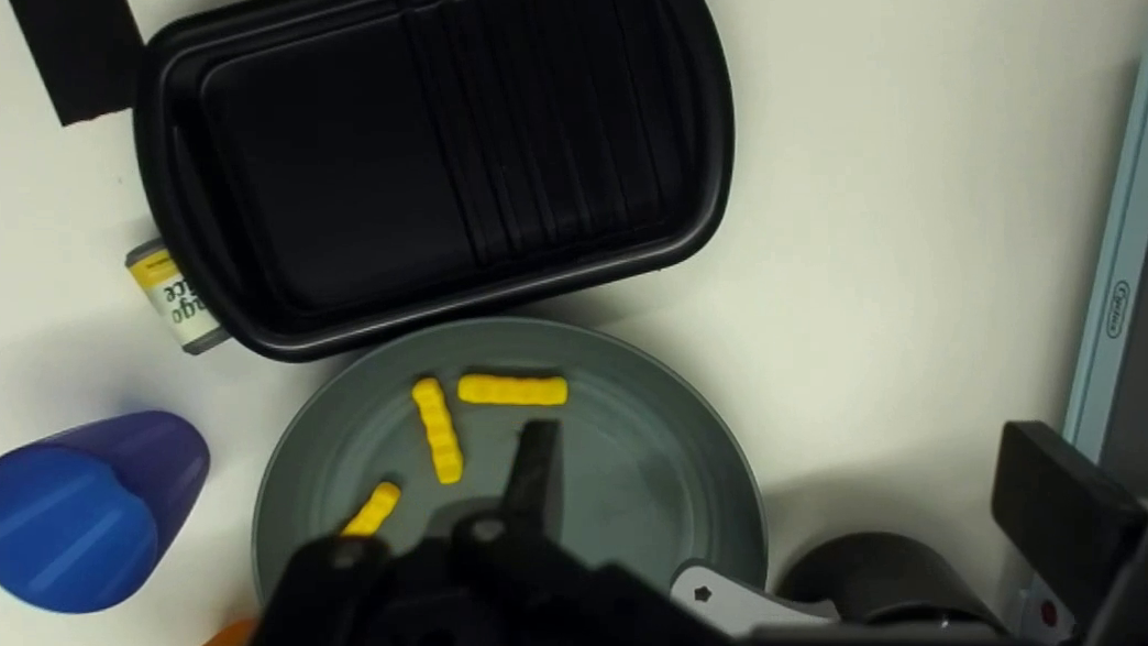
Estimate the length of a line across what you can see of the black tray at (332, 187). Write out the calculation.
Physical size ~ 26.2 cm
Edges: (151, 212), (724, 62)
Size in the image = sqrt((724 - 151)**2 + (212 - 62)**2) = 592 px
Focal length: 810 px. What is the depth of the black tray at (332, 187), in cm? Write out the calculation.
Depth = focal length * physical size / size in the image = 810 * 26.2 / 592 = 35.8 cm
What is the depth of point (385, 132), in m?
0.379
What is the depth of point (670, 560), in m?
0.436
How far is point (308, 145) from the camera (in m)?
0.381
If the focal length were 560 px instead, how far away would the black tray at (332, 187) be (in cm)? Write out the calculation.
Depth = focal length * physical size / size in the image = 560 * 26.2 / 592 = 24.8 cm
